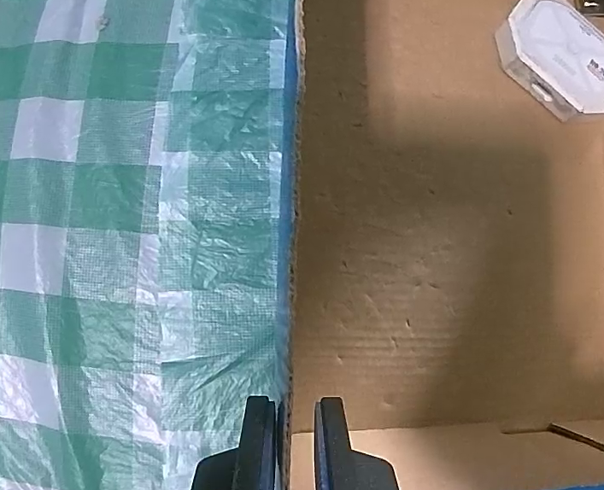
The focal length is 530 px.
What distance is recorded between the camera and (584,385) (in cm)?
22.2

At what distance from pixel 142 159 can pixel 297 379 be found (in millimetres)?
116

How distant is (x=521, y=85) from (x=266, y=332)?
0.170 meters

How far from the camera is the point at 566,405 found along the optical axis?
22.0 cm

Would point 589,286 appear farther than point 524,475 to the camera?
Yes

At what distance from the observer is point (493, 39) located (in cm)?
23.7

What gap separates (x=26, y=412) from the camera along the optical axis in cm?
20.5

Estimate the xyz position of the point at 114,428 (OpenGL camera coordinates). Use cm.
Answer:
(-8.1, -7.9, -20.7)

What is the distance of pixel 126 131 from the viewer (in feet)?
0.728

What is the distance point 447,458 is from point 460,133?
0.465 ft

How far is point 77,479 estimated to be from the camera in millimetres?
203

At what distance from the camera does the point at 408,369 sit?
218 millimetres

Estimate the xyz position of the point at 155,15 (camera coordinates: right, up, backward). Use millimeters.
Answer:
(-70, 111, -228)

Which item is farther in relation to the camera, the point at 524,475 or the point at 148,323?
the point at 148,323

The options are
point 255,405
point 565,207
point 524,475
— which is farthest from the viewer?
point 565,207

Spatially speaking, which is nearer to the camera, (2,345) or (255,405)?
(255,405)

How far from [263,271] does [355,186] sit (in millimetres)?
54

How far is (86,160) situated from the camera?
21.9 cm

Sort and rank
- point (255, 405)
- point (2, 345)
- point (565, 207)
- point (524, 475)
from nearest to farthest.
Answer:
point (255, 405)
point (524, 475)
point (2, 345)
point (565, 207)

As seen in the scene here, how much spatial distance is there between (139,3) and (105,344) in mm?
162

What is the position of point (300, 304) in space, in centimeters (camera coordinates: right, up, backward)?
(-0.1, -2.5, -21.7)

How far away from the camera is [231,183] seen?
0.222 m

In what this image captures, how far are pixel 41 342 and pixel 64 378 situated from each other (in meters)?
0.019
